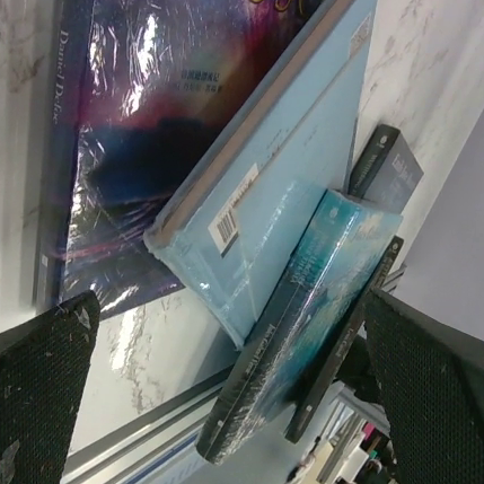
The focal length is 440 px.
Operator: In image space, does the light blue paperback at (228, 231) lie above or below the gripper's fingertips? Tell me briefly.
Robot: In the image, the light blue paperback at (228, 231) is above the gripper's fingertips.
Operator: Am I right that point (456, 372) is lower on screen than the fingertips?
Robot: Yes.
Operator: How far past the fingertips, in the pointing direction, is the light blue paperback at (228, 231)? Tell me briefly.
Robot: About 1.6 inches, forward only.
